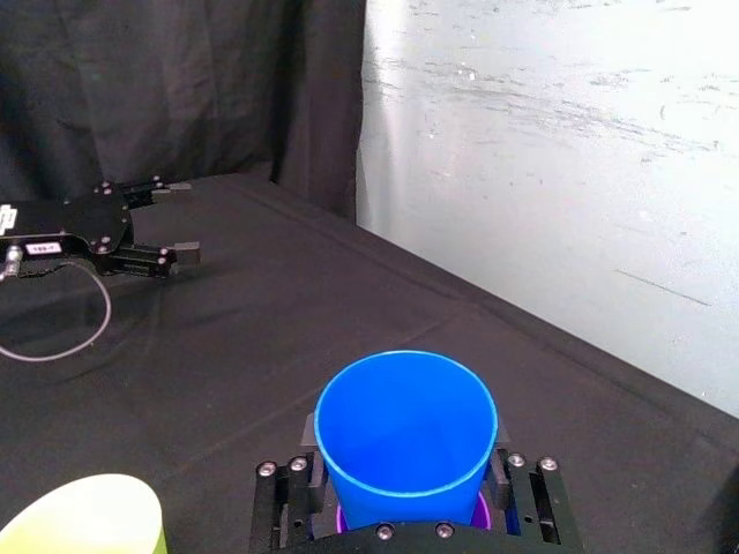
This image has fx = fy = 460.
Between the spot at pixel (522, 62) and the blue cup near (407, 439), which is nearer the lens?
blue cup near (407, 439)
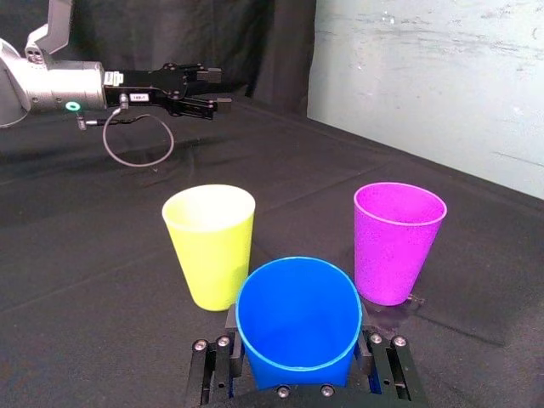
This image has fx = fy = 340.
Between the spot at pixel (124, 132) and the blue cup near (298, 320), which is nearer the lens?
blue cup near (298, 320)
